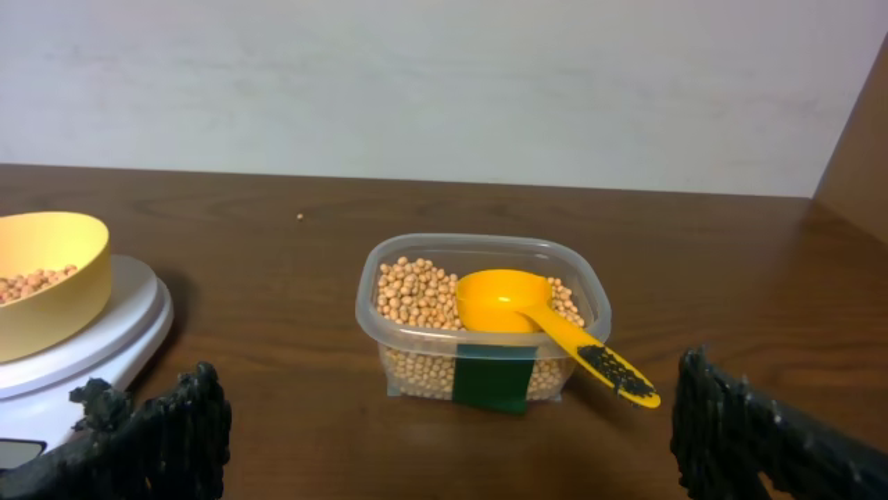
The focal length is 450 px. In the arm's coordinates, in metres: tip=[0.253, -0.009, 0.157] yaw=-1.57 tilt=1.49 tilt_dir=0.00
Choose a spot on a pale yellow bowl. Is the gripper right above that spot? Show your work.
Pale yellow bowl: at (50, 240)
Going straight down, the gripper lands: below the picture
Gap right in the picture ≈ -0.282 m
Gap up in the picture ≈ 0.216 m
Picture right, in the arm's axes = (cos(yaw), sin(yaw)) = (cos(-1.57), sin(-1.57)) = (0.001, -1.000)
Picture up, in the arm's axes = (-sin(yaw), cos(yaw)) = (1.000, 0.001)
Move = gap right × picture right + gap up × picture up = -0.282 × (0.001, -1.000) + 0.216 × (1.000, 0.001) = (0.216, 0.282) m
Goal = tip + move = (0.253, -0.009) + (0.216, 0.282) = (0.469, 0.273) m
Length of the move = √(0.216² + 0.282²) = 0.355 m
Lined up (within 0.02 m)? 0.355 ≥ 0.02, so no
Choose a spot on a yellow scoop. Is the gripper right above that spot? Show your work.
Yellow scoop: at (504, 296)
Going straight down, the gripper lands: below the picture
Gap right in the picture ≈ 0.046 m
Gap up in the picture ≈ 0.192 m
Picture right, in the arm's axes = (cos(yaw), sin(yaw)) = (cos(-1.57), sin(-1.57)) = (0.001, -1.000)
Picture up, in the arm's axes = (-sin(yaw), cos(yaw)) = (1.000, 0.001)
Move = gap right × picture right + gap up × picture up = 0.046 × (0.001, -1.000) + 0.192 × (1.000, 0.001) = (0.192, -0.046) m
Goal = tip + move = (0.253, -0.009) + (0.192, -0.046) = (0.445, -0.055) m
Length of the move = √(0.192² + (-0.046)²) = 0.197 m
Lined up (within 0.02 m)? 0.197 ≥ 0.02, so no
